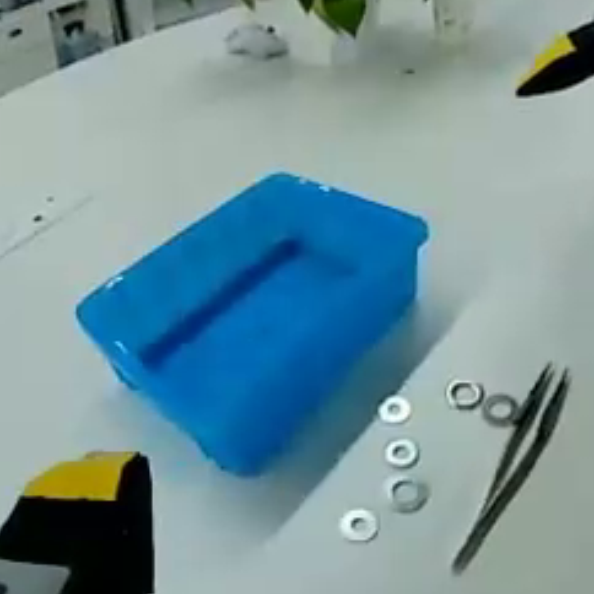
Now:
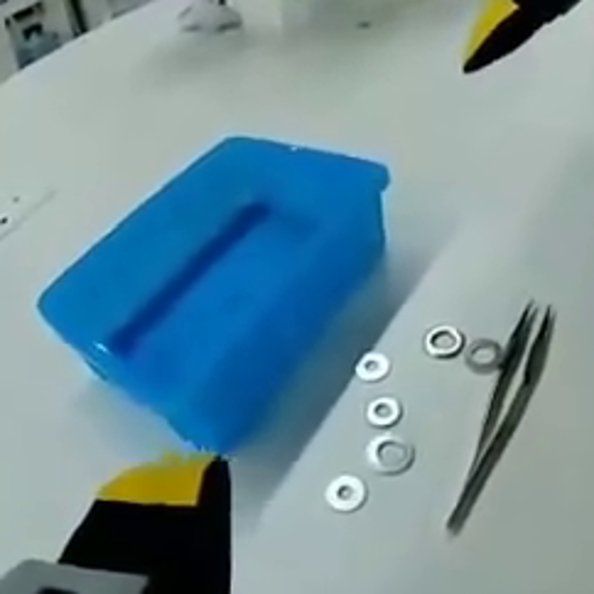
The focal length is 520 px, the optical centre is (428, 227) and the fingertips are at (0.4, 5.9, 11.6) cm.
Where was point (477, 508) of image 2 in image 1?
[483, 549]
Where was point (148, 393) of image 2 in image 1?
[177, 409]
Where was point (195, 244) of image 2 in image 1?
[231, 270]
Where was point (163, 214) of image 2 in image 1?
[205, 239]
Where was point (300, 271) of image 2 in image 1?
[333, 311]
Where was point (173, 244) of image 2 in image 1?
[211, 268]
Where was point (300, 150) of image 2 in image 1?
[343, 195]
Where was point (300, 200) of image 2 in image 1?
[339, 243]
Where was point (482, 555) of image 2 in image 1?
[488, 592]
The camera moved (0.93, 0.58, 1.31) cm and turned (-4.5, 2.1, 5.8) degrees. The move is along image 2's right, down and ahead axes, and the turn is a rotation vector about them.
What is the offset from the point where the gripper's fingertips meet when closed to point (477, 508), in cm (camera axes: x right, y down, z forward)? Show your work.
Same point in image 1: (483, 549)
Lens distortion: too large to triangulate
Depth: about 18.1 cm
Right of the camera: about 1.9 cm
Down from the camera: about 11.0 cm
From the fingertips = (right, down, depth) - fingertips = (1.9, 11.0, 18.1) - (0.4, 5.9, 11.6) = (1.5, 5.1, 6.5) cm
Would the fingertips close on that exact spot? no
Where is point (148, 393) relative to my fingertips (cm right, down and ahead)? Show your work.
Same point in image 1: (177, 409)
Lens distortion: too large to triangulate
Depth: about 16.6 cm
Right of the camera: about -10.4 cm
Down from the camera: about 6.2 cm
From the fingertips = (right, down, depth) - fingertips = (-10.4, 6.2, 16.6) - (0.4, 5.9, 11.6) = (-10.8, 0.3, 5.0) cm
Would the fingertips close on that exact spot? no
